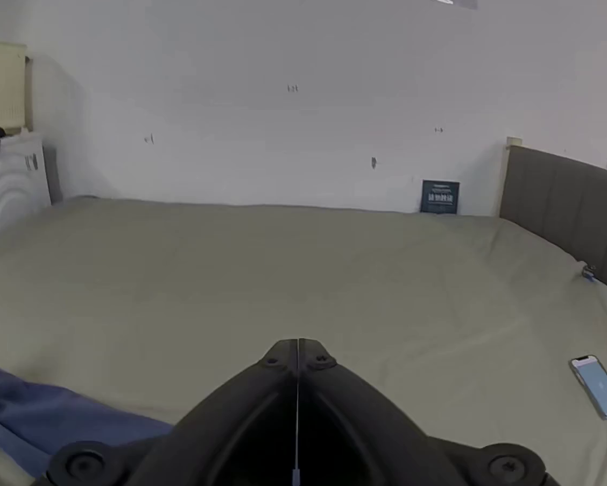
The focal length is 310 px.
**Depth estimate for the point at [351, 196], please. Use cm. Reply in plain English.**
The range from the camera to the point at [351, 196] is 125.8 centimetres.

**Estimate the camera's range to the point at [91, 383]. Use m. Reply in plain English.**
The point at [91, 383] lies at roughly 0.355 metres from the camera.

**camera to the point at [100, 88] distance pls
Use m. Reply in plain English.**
The distance from the camera to the point at [100, 88] is 1.101 metres.

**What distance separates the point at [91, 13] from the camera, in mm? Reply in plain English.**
Looking through the camera, the point at [91, 13] is about 944 millimetres away.

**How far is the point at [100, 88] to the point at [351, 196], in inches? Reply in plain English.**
The distance separating the point at [100, 88] and the point at [351, 196] is roughly 50.3 inches.

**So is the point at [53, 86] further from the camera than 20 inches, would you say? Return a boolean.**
true

